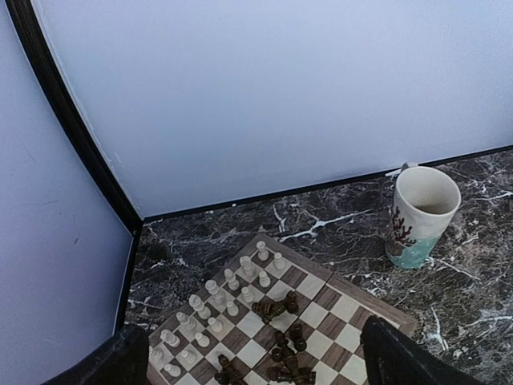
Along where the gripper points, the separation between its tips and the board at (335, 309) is 18 cm.
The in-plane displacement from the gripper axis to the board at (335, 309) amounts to 11 cm right and 19 cm down.
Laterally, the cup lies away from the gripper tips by 26 cm right.
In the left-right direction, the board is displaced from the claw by 11 cm right.
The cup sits 35 cm from the camera.
